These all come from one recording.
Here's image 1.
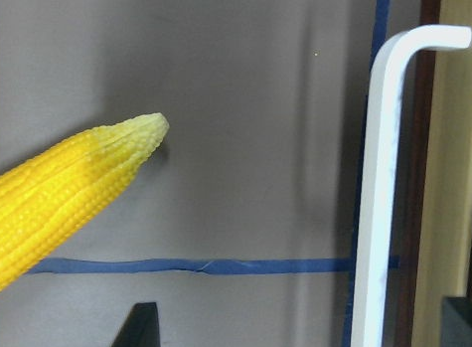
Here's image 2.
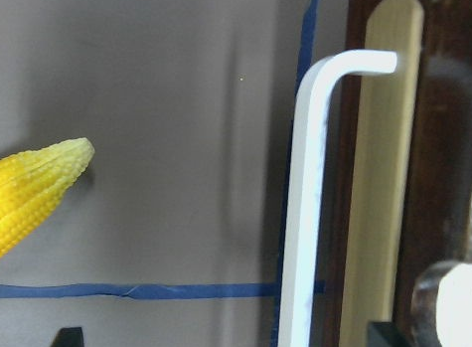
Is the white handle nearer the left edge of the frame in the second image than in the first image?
yes

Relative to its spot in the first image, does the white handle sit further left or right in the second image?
left

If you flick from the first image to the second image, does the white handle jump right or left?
left

